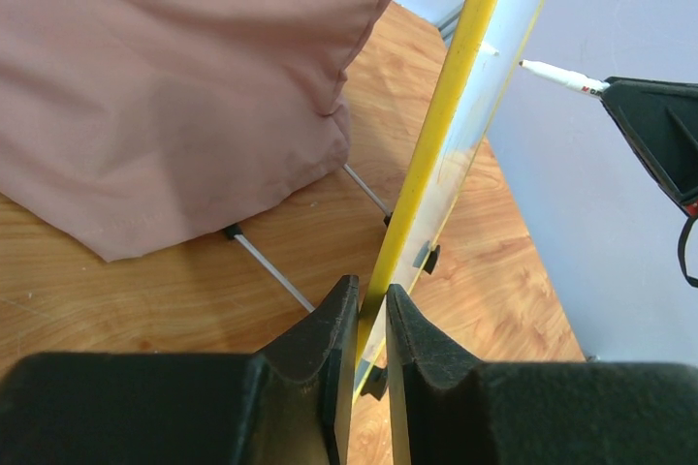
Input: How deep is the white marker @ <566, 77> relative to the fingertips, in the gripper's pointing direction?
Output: Approx. 5.9 inches.
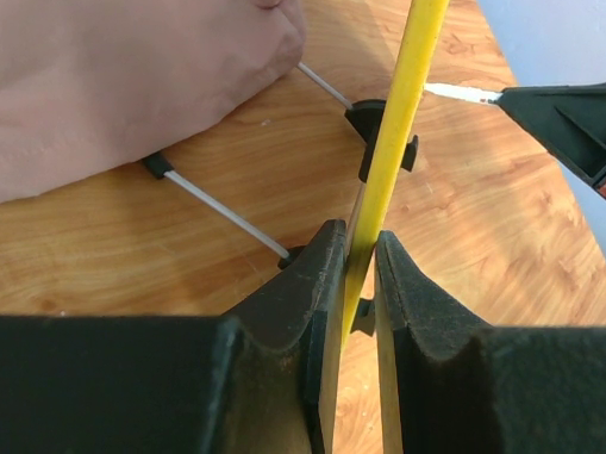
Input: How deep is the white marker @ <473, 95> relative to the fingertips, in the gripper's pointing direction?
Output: Approx. 7.1 inches.
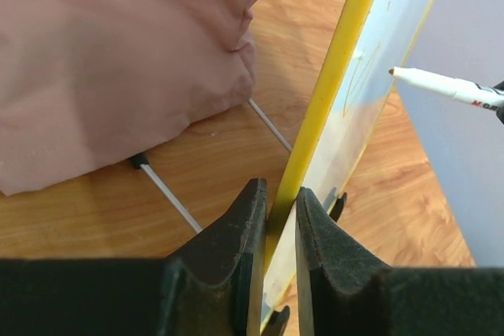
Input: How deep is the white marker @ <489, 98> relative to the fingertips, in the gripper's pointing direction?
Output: Approx. 2.1 inches.
